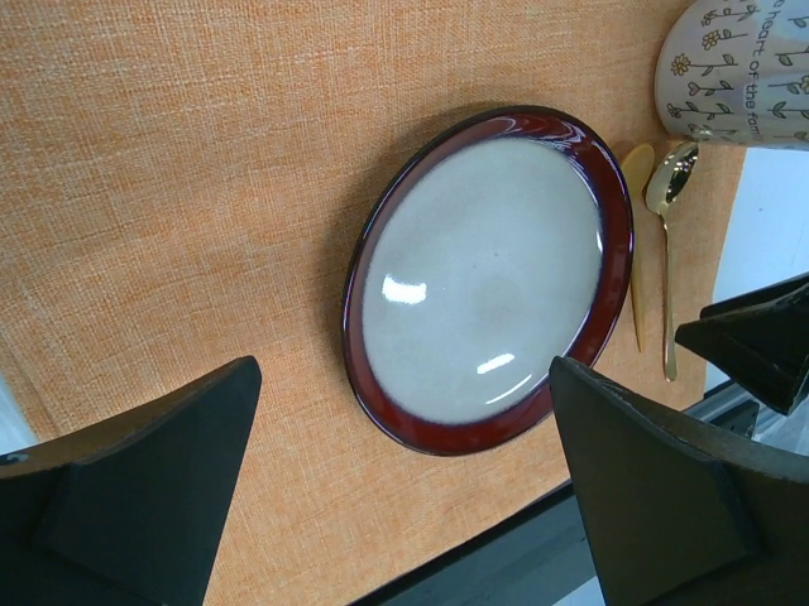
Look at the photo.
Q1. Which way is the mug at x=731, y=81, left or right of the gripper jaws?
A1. right

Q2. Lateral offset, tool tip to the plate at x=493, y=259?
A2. right: 4.9 centimeters

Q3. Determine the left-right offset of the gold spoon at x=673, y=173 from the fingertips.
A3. right: 18.0 centimeters

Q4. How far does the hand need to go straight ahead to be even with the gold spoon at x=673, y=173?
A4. 20.0 centimeters

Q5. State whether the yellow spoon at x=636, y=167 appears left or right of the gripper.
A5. right

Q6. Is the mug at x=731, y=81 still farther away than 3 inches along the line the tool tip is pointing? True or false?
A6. true

